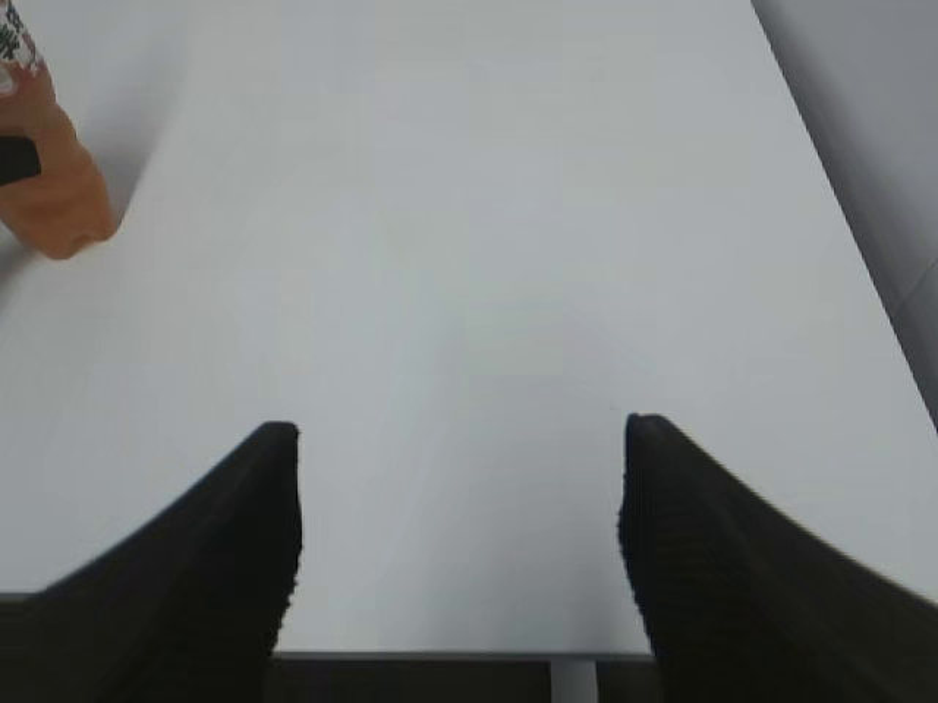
[request] How much lateral travel brings the tool tip in line with the bottle at pixel 52,176?
(A) 228 mm to the right
(B) 228 mm to the left
[reply] B
[request] What is the remaining forward travel for the fingers to reach the bottle at pixel 52,176?
(A) 315 mm
(B) 154 mm
[reply] A
